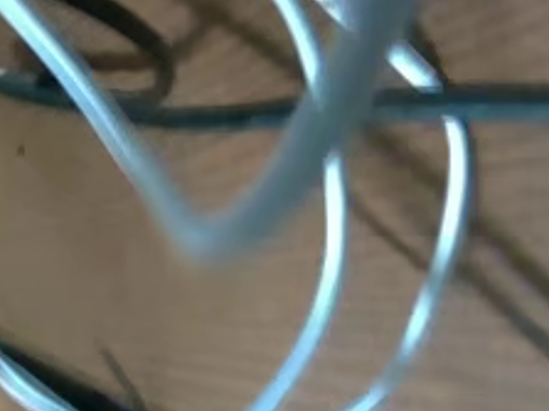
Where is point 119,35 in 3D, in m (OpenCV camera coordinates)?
(-0.041, -0.044, 0.208)

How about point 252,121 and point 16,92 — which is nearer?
point 252,121

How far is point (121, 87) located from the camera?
0.22 metres

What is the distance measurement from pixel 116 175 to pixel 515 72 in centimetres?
13.9

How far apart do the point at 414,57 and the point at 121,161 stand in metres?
0.12

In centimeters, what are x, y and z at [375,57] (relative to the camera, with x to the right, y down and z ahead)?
(1.7, -2.5, 14.5)

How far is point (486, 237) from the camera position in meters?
0.15

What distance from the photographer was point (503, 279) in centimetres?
14.8

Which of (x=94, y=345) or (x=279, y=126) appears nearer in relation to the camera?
(x=279, y=126)

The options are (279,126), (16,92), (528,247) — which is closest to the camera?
(528,247)

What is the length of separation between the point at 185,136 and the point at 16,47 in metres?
0.09

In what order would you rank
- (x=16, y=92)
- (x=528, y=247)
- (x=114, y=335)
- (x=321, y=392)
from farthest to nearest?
(x=114, y=335) > (x=16, y=92) > (x=321, y=392) > (x=528, y=247)

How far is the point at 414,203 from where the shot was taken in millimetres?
156

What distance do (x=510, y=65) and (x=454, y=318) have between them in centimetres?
5.3

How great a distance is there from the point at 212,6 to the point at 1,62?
125 millimetres

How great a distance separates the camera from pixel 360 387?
19.2 cm

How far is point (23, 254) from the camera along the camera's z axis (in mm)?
336

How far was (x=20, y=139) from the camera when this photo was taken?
11.23 inches

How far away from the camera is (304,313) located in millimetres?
198

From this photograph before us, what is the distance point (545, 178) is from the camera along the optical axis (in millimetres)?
134

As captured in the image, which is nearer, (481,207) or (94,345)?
(481,207)

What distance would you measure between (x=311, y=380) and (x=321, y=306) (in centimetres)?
2.6

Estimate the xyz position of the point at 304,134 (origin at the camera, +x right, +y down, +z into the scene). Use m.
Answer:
(0.005, -0.015, 0.171)
